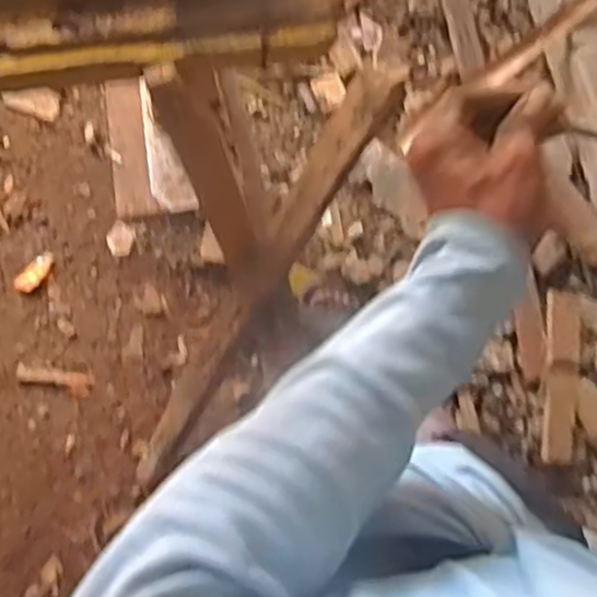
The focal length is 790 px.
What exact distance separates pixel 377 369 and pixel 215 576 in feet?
0.461

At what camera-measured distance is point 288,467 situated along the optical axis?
1.392 ft

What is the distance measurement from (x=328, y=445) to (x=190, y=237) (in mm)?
1145

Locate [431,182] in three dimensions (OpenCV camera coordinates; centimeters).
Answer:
(7.7, -7.1, 48.9)

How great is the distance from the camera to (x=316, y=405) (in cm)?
44.7

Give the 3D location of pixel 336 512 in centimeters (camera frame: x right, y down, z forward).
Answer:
(1.6, 11.0, 43.7)

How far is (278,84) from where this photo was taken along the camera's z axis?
5.191 ft

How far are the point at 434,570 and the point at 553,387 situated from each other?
45.51 inches

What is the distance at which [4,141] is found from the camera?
1.501 m

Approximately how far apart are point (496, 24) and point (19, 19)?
120.3cm

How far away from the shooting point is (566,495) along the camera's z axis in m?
1.572

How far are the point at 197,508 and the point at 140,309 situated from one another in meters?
1.126

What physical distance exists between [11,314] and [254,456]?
1132mm

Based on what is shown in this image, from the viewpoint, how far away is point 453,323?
0.461 m

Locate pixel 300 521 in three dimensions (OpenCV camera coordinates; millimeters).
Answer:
(-2, 111, 422)

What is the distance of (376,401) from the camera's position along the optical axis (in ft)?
1.469

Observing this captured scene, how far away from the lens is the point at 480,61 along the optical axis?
1.637m

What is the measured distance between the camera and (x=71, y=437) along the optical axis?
1.434 meters
